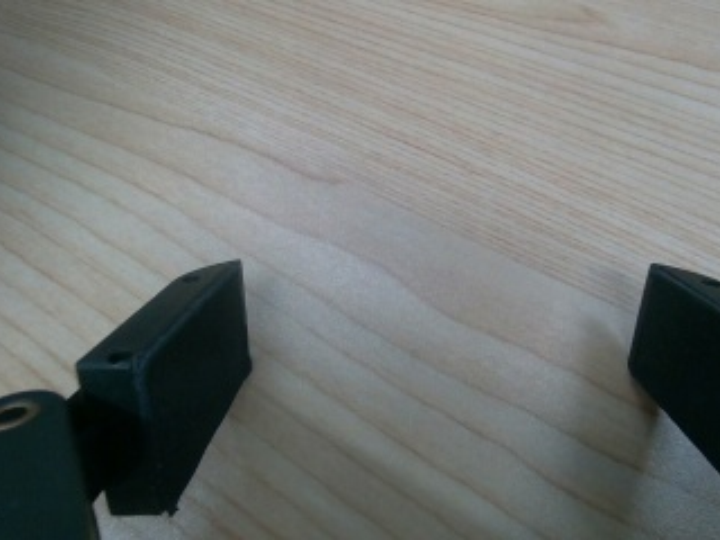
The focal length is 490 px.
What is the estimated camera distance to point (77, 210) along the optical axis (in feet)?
0.411

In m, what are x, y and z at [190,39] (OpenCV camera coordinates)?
(-0.052, -0.071, 0.153)

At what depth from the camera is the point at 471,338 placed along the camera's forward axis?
0.104m

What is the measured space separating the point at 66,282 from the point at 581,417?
0.384 ft

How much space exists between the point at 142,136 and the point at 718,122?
6.20 inches

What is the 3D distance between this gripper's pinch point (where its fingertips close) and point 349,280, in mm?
19

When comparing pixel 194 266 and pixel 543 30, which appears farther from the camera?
pixel 543 30

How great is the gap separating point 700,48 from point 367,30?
10.1cm

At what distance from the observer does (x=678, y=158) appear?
12.3 centimetres

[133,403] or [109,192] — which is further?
[109,192]

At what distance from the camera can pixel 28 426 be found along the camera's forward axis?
0.188 feet

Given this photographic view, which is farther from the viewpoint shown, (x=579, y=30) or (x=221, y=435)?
(x=579, y=30)

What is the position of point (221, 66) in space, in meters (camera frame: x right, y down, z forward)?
(-0.041, -0.060, 0.147)

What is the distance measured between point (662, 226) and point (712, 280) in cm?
4.1

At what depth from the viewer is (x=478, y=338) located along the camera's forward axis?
0.104 meters

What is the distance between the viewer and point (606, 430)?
9.4 cm

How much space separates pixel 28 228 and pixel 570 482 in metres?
0.136

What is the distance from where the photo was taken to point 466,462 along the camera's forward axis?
9.3 cm

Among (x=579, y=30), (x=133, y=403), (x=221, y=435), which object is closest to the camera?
(x=133, y=403)

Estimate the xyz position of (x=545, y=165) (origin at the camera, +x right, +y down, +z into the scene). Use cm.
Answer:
(4.8, -2.7, 12.4)

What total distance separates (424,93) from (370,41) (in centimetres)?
2.7

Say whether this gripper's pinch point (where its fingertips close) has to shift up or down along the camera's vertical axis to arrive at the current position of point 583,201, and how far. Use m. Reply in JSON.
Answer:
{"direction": "up", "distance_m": 0.026}

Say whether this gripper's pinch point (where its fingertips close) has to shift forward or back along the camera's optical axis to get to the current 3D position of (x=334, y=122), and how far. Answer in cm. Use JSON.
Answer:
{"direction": "forward", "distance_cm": 2.3}

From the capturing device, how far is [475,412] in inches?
3.83

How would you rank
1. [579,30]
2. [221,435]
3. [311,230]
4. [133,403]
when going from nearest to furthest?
[133,403] → [221,435] → [311,230] → [579,30]

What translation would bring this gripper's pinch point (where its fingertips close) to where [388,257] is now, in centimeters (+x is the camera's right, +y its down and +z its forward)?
(-0.9, -1.1, 0.3)

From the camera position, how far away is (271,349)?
106 mm
